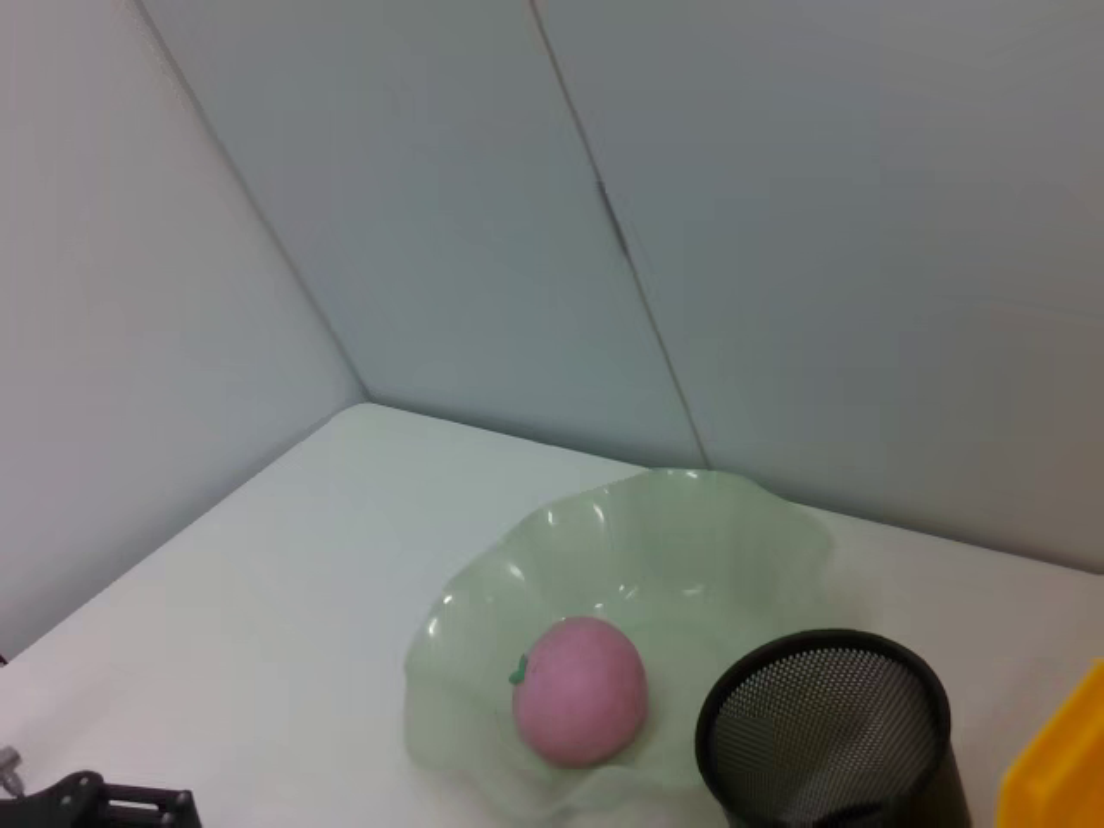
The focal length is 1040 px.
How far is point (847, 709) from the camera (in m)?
0.391
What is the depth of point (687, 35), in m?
0.488
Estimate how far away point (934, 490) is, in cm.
56.4
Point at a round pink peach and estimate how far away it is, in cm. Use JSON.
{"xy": [580, 697], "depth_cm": 47.6}
